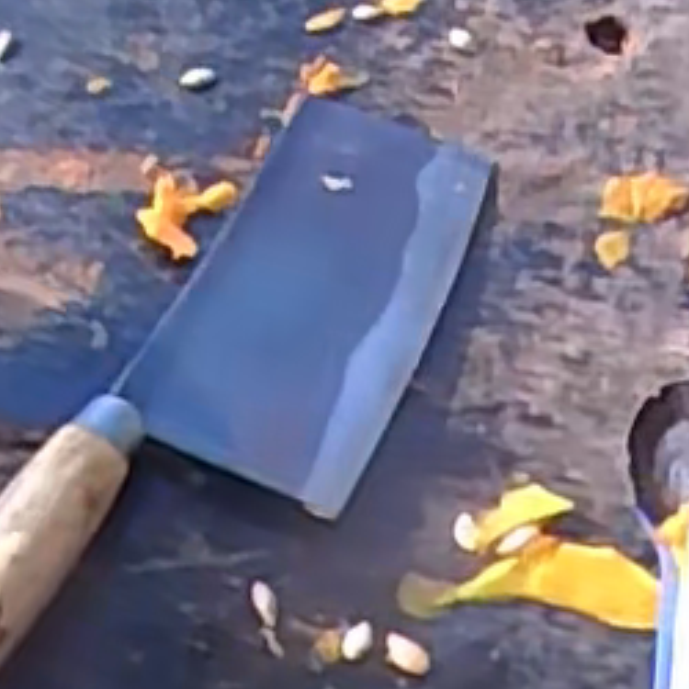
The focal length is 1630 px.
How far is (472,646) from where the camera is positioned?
20.42 inches

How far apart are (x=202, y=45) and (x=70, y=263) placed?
123mm

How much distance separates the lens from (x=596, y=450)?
0.563m

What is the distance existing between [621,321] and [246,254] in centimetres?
14.0

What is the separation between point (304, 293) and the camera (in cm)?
58.0

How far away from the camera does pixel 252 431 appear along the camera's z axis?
1.773 feet

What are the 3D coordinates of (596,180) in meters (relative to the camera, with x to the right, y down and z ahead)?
(0.099, -0.065, 0.640)

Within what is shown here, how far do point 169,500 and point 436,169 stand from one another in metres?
0.179

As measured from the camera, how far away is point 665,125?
0.656 m

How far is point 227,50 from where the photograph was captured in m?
0.668

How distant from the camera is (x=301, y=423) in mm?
541

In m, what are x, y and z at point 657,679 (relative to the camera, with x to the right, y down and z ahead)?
(0.097, 0.104, 0.513)

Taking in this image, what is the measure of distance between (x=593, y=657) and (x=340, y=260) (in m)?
0.168

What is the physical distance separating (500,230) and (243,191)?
9.9 cm

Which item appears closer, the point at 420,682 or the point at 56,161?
the point at 420,682

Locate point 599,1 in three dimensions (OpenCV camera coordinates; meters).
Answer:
(0.111, -0.150, 0.705)

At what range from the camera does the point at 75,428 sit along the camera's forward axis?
0.525 m

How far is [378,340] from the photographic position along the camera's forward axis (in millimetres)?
568

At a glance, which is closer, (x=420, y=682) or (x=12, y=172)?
(x=420, y=682)

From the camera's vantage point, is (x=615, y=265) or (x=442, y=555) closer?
(x=442, y=555)

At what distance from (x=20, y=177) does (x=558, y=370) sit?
8.55 inches
